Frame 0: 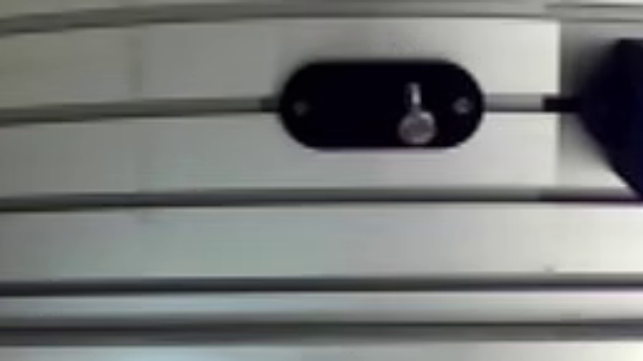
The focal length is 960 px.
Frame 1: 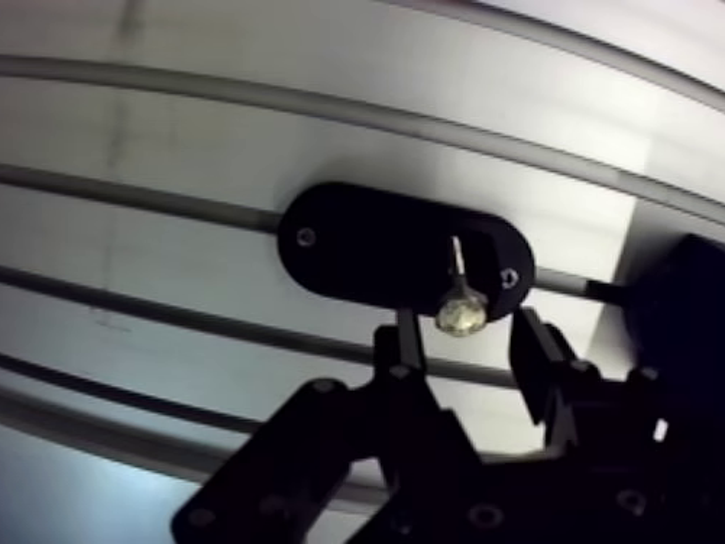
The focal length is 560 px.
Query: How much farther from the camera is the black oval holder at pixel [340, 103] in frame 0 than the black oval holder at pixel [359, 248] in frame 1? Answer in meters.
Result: 0.264 m
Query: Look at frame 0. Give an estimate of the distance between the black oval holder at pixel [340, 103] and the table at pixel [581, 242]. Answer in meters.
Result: 0.154 m
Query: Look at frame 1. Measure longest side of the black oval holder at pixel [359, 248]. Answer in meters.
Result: 0.105 m
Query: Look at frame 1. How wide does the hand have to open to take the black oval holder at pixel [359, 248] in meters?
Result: 0.044 m
